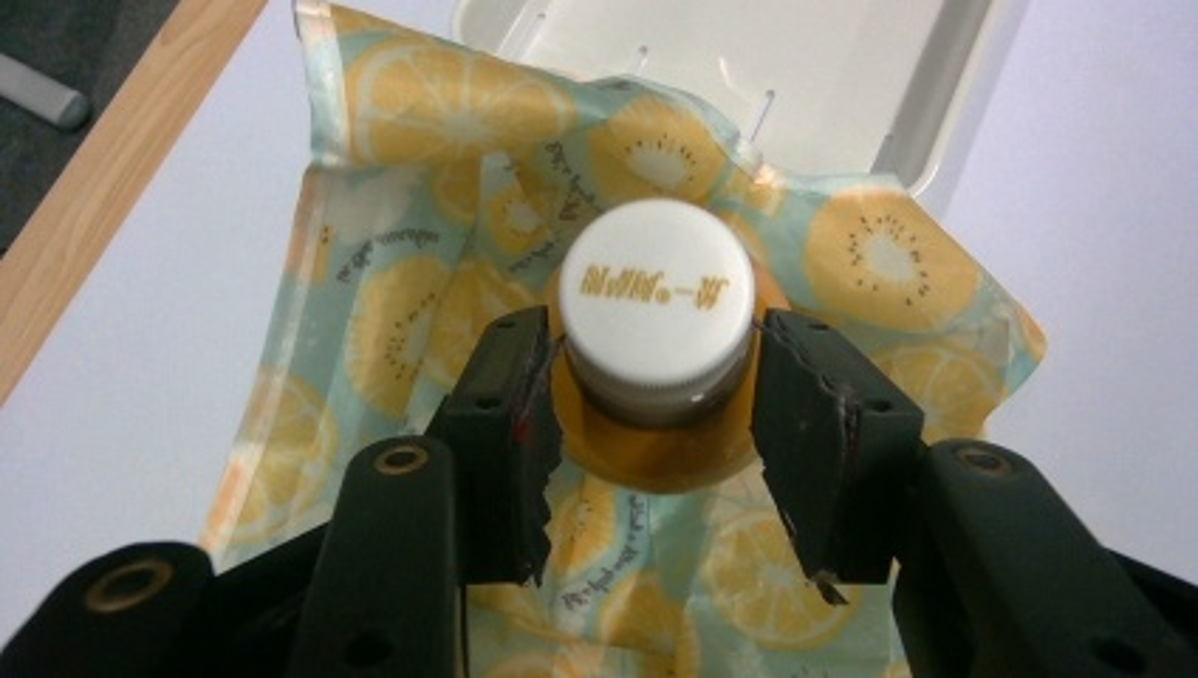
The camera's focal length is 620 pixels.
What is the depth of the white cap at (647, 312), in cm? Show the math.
Physical size ≈ 2.4 cm
Opposite edges: (560, 312), (752, 312)
Size in the image = 752 - 560 = 192 px
Distance from the camera = focal length · physical size / size in the image = 620 · 2.4 / 192 = 7.8 cm
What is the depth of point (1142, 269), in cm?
24.7
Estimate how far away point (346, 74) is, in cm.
13.4
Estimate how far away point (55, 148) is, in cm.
110.9
